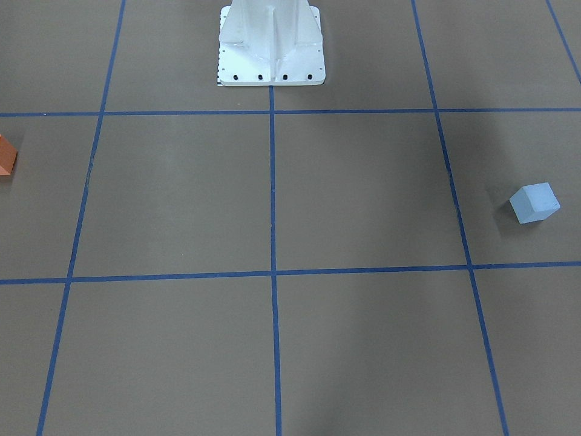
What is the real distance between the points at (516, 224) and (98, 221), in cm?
88.3
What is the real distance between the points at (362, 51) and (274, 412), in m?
0.882
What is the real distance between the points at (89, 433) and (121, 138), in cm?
59.9
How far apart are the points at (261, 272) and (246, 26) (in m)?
0.584
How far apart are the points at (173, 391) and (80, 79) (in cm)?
76.5
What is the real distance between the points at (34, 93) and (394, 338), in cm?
98.3
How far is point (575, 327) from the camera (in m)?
0.816
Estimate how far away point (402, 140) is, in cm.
97.9
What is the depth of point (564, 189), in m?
0.952
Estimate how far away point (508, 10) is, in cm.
118.8
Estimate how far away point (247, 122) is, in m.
0.979
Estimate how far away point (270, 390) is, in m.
0.747
